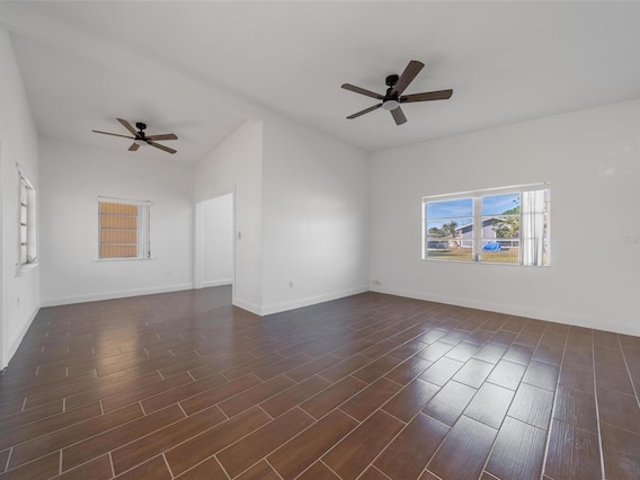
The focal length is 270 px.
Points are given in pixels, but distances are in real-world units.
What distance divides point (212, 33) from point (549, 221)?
16.6 feet

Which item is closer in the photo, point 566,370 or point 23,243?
point 566,370

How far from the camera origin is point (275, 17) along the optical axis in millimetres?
2374

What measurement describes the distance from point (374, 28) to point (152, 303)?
5349mm

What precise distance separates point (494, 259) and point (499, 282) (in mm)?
406

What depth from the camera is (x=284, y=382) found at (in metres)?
2.29

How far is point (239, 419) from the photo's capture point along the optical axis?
5.90 ft

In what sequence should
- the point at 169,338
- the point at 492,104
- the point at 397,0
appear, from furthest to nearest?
1. the point at 492,104
2. the point at 169,338
3. the point at 397,0

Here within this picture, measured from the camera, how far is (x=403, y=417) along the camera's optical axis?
190 centimetres

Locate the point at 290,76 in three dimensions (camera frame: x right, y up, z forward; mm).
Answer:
(-372, 1967, 3263)

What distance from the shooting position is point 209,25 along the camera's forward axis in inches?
96.0

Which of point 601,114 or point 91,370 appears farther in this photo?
point 601,114

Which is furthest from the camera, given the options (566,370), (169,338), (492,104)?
(492,104)

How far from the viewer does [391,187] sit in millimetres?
5940

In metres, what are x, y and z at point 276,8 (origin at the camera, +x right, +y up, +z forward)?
(-0.37, 1.95, 2.28)

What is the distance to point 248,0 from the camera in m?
2.20

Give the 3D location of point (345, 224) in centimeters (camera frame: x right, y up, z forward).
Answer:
(50, 31, 568)

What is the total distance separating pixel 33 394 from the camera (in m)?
1.97

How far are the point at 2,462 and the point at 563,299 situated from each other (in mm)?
5911

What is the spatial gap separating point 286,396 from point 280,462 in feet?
2.07

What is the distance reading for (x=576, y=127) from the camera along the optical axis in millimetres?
4082

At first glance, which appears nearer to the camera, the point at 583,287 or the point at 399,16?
the point at 399,16

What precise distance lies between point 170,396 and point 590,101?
586 centimetres
